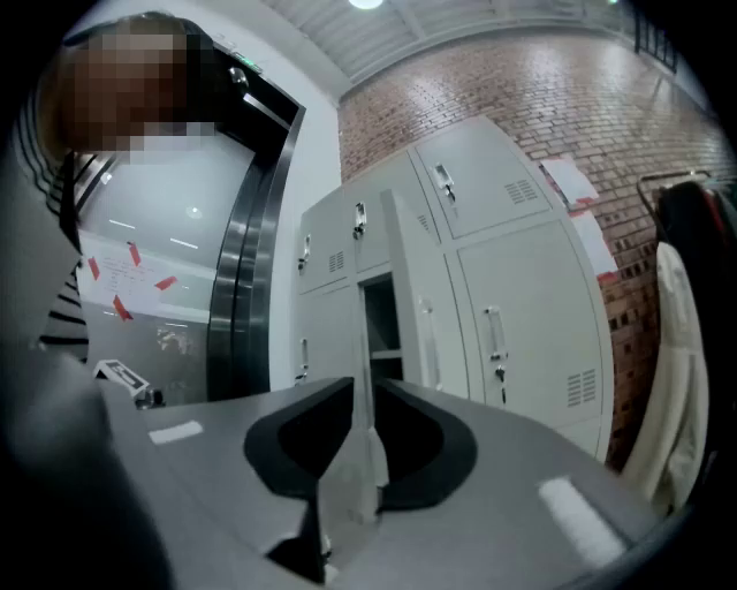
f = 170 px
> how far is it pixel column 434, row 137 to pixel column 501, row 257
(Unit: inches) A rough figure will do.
20 in
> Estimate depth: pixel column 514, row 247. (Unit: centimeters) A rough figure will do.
31 cm
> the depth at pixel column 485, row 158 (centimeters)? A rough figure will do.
37 cm
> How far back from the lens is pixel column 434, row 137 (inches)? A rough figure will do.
19 in
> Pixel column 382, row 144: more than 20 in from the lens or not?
yes
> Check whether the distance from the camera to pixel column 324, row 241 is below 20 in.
no
